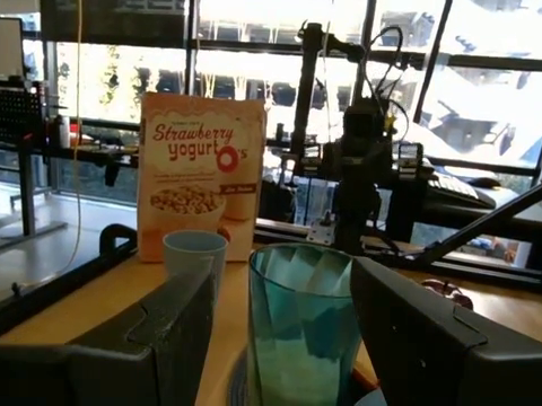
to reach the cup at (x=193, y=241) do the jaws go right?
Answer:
no
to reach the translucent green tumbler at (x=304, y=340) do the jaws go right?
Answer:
yes
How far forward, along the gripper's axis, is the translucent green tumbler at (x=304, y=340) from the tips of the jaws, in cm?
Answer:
8.0cm
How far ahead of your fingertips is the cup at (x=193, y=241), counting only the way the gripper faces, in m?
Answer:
0.324m
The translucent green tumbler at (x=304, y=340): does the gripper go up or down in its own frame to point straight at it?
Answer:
down
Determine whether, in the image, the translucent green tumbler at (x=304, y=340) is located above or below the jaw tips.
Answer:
below
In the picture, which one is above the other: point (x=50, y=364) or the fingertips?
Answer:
the fingertips
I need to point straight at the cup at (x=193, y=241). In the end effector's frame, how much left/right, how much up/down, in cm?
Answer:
left 8.1cm, then down 14.5cm
